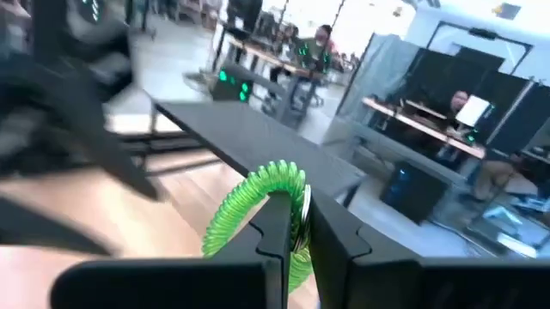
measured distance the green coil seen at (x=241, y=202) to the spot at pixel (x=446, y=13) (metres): 3.93
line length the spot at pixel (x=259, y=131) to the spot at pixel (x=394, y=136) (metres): 2.85
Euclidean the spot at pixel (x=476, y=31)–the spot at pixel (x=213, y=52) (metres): 3.22
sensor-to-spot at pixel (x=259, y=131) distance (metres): 0.51
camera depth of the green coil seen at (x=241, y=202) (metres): 0.10
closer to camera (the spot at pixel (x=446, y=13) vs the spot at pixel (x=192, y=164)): spot at pixel (x=192, y=164)
